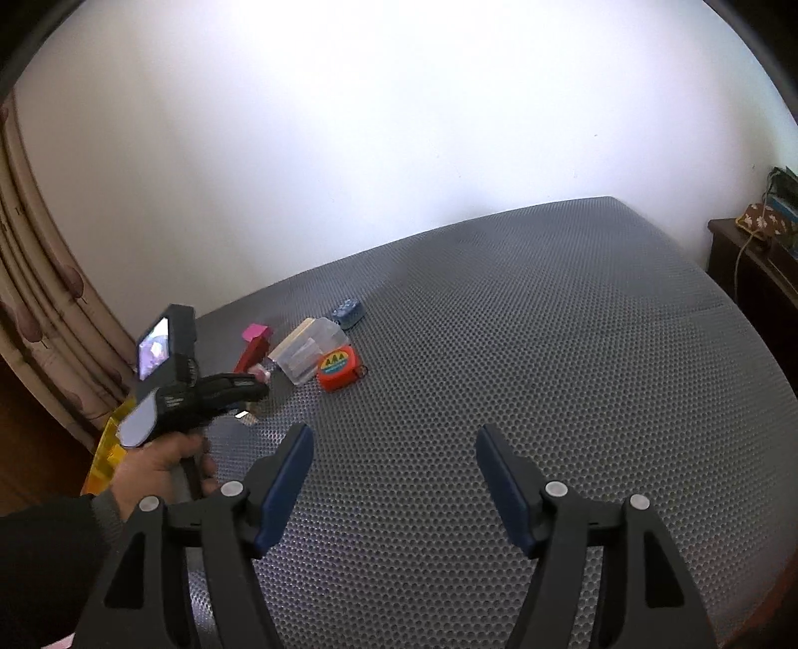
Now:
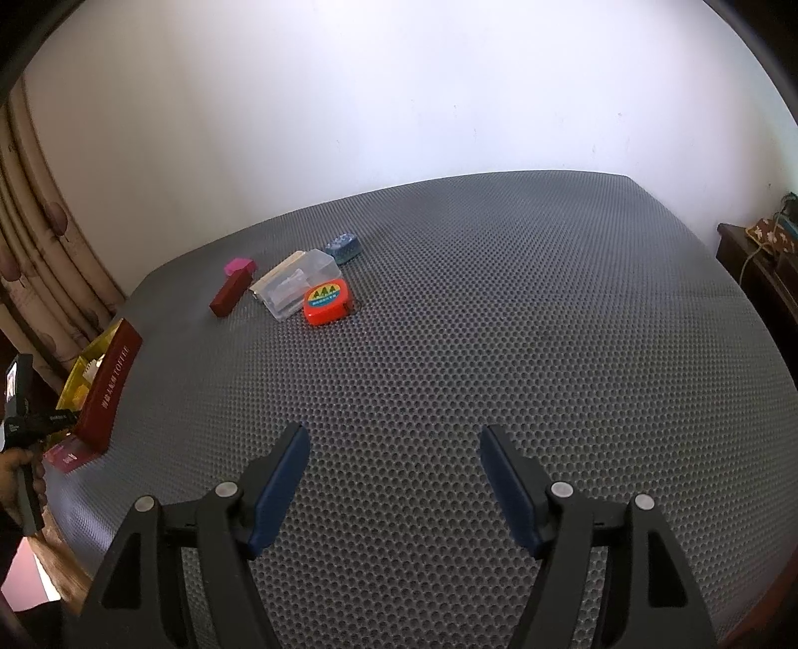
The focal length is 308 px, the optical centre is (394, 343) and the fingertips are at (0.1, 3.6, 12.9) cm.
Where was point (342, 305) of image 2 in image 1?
[351, 371]
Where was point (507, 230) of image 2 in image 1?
[499, 274]
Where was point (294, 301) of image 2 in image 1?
[309, 367]
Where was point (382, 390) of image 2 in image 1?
[390, 445]
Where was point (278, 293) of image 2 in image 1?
[294, 360]
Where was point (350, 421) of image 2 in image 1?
[364, 473]
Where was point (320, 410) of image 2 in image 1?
[337, 465]
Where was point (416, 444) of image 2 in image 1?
[426, 489]
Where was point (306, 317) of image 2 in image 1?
[321, 382]
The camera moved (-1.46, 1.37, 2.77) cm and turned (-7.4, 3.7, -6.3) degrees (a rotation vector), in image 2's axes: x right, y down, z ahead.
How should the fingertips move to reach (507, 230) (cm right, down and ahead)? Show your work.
Same point in image 1: (499, 274)
Lens distortion: too large to triangulate
Depth by eye ~ 29.6 cm
Right of the camera ~ 12.0 cm
Down from the camera ~ -12.0 cm
From the fingertips = (right, down, depth) - fingertips = (12.0, -12.0, 29.6) - (0.1, 3.6, 12.9) = (11.9, -15.6, 16.7) cm
Would the fingertips close on that exact spot? no
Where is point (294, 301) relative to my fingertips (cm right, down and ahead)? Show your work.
Same point in image 1: (309, 367)
Lens distortion: too large to triangulate
Depth by eye ~ 28.5 cm
Right of the camera ~ -9.8 cm
Down from the camera ~ -4.1 cm
From the fingertips = (right, down, depth) - fingertips = (-9.8, -4.1, 28.5) - (0.1, 3.6, 12.9) = (-9.9, -7.7, 15.6) cm
Would the fingertips close on that exact spot? no
